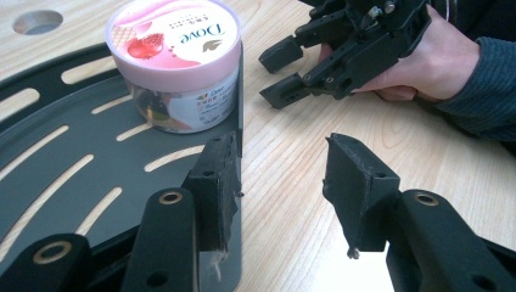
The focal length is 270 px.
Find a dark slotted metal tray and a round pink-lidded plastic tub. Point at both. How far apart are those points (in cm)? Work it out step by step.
Dark slotted metal tray: pixel (88, 161), depth ≈ 20.6 cm
Round pink-lidded plastic tub: pixel (173, 38), depth ≈ 18.5 cm
Gap in the image plane ≈ 11.4 cm
Depth gap = 20.6 − 18.5 = 2.1 cm
Total distance = √(gap in the image plane² + depth gap²) = √(11.4² + 2.1²) = 11.6 cm
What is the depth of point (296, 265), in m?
0.176
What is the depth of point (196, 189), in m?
0.078
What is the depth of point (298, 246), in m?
0.183
